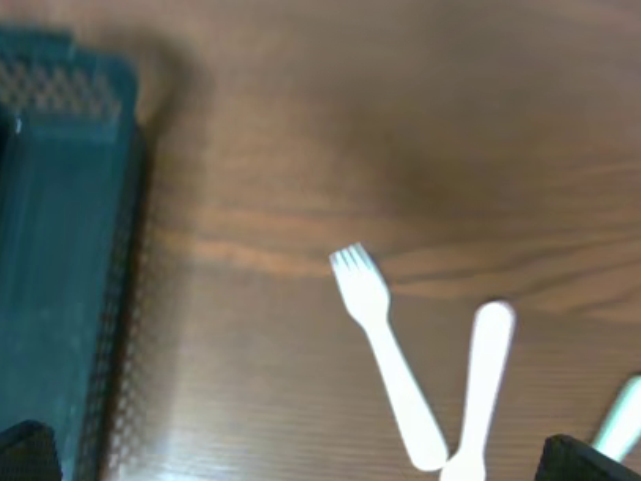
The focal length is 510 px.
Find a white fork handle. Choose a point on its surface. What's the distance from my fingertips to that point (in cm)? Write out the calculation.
Where the fingertips would meet: at (291, 469), depth ≈ 9.5 cm
White fork handle: at (414, 417), depth ≈ 35.0 cm
Forward = object depth − fingertip depth = 35.0 − 9.5 = 25.5 cm
Right of the fingertips ≈ 8.4 cm
Down from the fingertips ≈ 5.8 cm
Distance = √(forward² + right² + down²) = √(25.5² + 8.4² + 5.8²) = 27.5 cm
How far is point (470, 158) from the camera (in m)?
0.377
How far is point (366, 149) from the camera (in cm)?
37.5
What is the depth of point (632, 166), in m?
0.381
